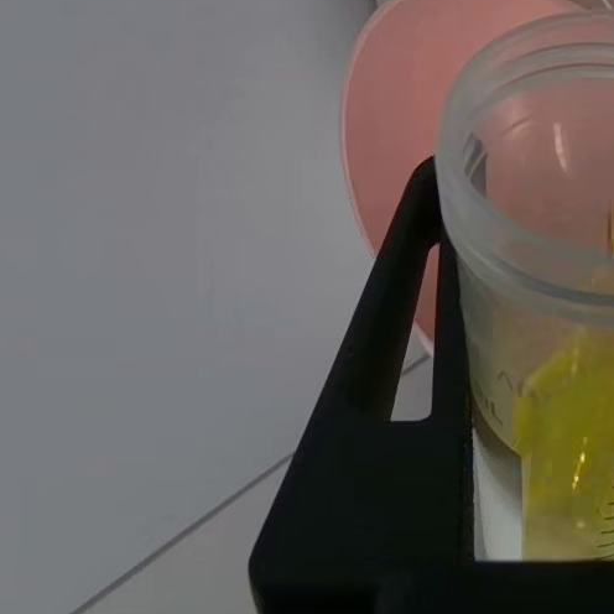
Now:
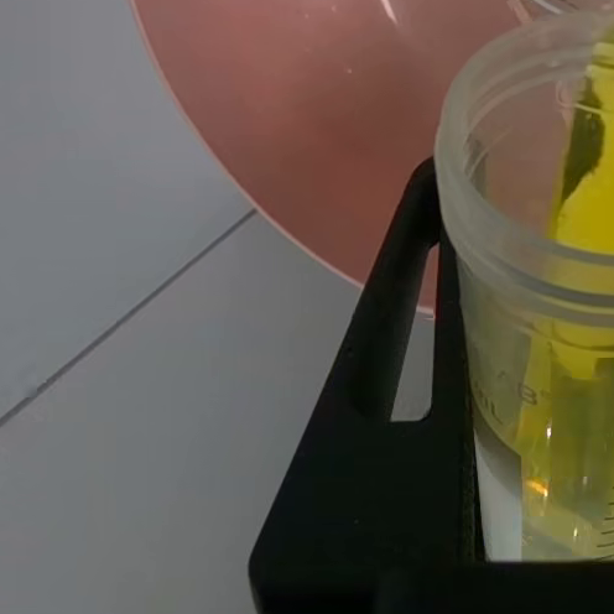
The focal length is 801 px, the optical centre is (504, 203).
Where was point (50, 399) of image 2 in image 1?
[205, 535]
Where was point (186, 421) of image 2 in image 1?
hidden
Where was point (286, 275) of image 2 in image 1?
hidden
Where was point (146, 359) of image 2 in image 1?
hidden
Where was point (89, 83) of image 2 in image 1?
[286, 234]
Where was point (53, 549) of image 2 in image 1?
out of view
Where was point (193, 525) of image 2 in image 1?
out of view
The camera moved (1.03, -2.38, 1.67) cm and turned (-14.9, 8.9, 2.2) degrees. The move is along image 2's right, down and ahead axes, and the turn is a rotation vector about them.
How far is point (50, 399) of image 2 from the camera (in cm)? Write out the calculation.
In image 1: (205, 535)
Lens distortion: small
Without the rotation = (205, 535) rotated by (14.9, -8.9, -2.2) degrees = (91, 337)
Disparity in y = 337 - 399 = -62 px
Pixels from centre = 337 - 203 = 134 px
Depth = (focal length × move down - pixels from centre × move ahead) / disparity = (801 × (-2.38) - 134 × 1.67) / (-62) = (-1906.38 - 223.78) / (-62) = -2130.16 / (-62) = 34.4 cm
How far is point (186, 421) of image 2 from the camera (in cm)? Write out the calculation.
In image 1: hidden, so can't triangulate
Estimated depth ≈ 45.0 cm
